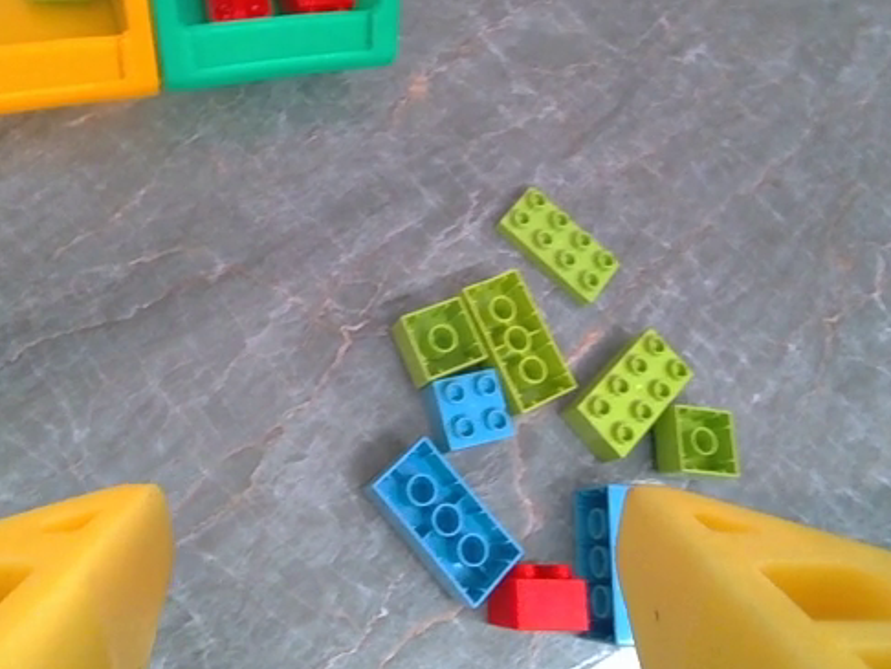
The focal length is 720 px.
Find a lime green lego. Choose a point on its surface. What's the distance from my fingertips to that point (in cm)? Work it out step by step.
Where the fingertips would meet: at (392, 517), depth ≈ 9.4 cm
Lime green lego: at (536, 226), depth ≈ 38.5 cm
Ahead = object depth - fingertip depth = 38.5 - 9.4 = 29.1 cm
Right of the fingertips ≈ 8.0 cm
Down from the fingertips ≈ -4.8 cm
Total distance = √(ahead² + right² + down²) = √(29.1² + 8.0² + (-4.8)²) = 30.6 cm
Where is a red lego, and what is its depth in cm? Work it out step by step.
Position in the image: (541, 596)
Opposite edges: (492, 595), (587, 599)
Span in pixels = √((587 - 492)² + (599 - 595)²) = 95 px
Physical span ≈ 3.9 cm
Distance = focal length · physical span / span in pixels = 720 · 3.9 / 95 = 29.6 cm
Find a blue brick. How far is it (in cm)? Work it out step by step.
Position in the image: (431, 506)
Opposite edges: (394, 463), (496, 584)
Span in pixels = √((496 - 394)² + (584 - 463)²) = 158 px
Physical span ≈ 6.4 cm
Distance = focal length · physical span / span in pixels = 720 · 6.4 / 158 = 29.2 cm
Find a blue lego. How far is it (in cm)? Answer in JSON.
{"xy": [598, 504], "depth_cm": 32.8}
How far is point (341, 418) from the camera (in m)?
0.328
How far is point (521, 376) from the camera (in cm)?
33.5
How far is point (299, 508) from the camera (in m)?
0.309
